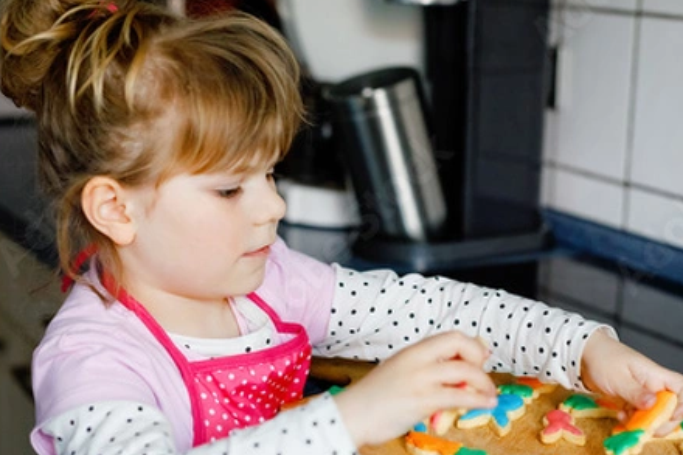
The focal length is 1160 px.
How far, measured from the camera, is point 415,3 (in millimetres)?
1456

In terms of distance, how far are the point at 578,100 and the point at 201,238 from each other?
832 millimetres

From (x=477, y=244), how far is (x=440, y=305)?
1.54 ft

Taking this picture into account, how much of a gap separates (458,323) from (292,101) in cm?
26

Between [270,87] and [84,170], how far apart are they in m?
0.15

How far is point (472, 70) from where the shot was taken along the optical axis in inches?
58.0

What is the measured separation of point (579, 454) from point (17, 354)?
3.67 ft

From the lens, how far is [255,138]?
33.4 inches

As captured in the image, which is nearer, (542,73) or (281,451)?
(281,451)

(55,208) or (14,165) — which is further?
(14,165)

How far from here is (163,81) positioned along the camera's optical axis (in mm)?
840

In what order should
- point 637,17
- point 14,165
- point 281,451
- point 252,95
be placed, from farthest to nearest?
point 14,165 > point 637,17 > point 252,95 > point 281,451

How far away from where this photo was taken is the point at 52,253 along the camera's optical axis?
1.35 m

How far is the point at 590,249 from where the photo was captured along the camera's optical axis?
155 cm

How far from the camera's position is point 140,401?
0.80 m

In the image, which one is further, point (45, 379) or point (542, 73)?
point (542, 73)

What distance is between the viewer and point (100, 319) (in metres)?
0.87

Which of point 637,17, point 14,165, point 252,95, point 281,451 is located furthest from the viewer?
point 14,165

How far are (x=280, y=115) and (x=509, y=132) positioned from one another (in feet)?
2.31

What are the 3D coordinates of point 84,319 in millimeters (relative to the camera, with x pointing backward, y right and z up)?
(-869, -192, -69)

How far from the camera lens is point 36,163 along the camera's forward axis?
0.94m

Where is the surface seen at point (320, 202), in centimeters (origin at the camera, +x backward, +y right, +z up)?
(-163, -3, 3)

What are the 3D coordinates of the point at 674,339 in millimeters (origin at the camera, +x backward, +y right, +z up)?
(-1238, 359, -120)
